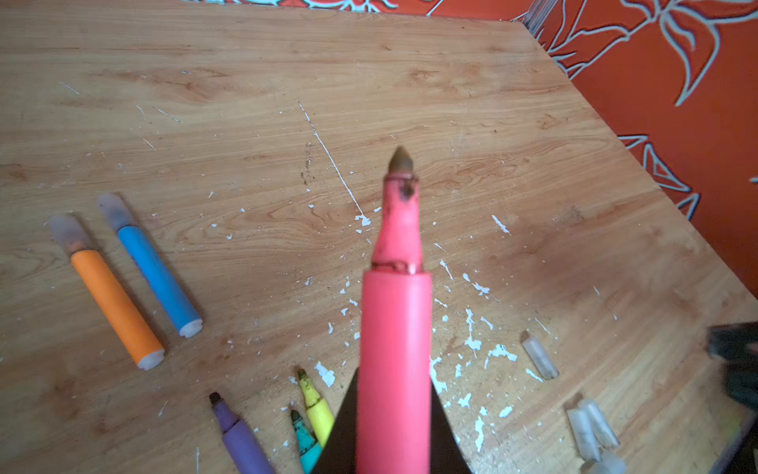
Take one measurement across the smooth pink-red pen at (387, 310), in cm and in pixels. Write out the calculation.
True size ~ 1.4 cm
Edges: (362, 310), (431, 311)
Size in the image = sqrt((431 - 362)**2 + (311 - 310)**2) = 69 px
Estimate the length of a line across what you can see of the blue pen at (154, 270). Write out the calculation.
True size ~ 14.0 cm
Edges: (105, 194), (195, 333)
Size in the image = sqrt((195 - 105)**2 + (333 - 194)**2) = 166 px
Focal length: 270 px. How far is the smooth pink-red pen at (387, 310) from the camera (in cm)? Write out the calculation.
Depth = focal length * true size / size in the image = 270 * 1.4 / 69 = 5.5 cm
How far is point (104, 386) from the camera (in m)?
0.181
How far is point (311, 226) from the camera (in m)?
0.269
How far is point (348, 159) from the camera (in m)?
0.318
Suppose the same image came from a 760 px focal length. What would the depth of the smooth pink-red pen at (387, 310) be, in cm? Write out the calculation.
Depth = focal length * true size / size in the image = 760 * 1.4 / 69 = 15.4 cm
